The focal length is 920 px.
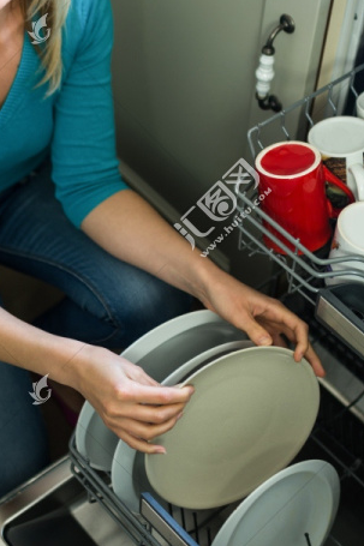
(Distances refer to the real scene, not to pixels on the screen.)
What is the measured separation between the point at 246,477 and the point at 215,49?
612 millimetres

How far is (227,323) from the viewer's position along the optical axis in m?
1.13

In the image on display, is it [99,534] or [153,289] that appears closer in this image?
[99,534]

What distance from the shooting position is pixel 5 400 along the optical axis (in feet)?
4.24

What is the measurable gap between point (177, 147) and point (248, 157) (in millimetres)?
194

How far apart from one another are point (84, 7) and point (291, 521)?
703 mm

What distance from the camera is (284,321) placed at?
1.08m

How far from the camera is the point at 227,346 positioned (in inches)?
41.2

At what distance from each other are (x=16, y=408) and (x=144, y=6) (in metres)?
0.64

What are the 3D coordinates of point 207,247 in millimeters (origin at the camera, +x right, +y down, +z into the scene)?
(43, -43, 1545)

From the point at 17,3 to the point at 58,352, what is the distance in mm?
465

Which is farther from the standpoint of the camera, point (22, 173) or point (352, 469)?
point (22, 173)

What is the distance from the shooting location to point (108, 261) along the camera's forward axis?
135 cm

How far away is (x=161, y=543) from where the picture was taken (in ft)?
3.24

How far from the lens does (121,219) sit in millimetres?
1300

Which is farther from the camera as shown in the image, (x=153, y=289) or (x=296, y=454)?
(x=153, y=289)

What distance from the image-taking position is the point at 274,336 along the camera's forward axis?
111cm

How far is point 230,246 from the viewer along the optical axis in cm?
156

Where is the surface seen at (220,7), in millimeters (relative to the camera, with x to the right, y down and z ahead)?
(54, -375, 1278)

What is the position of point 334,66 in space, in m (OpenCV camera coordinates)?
(0.20, -0.27, 1.17)

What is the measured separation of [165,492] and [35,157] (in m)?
0.59
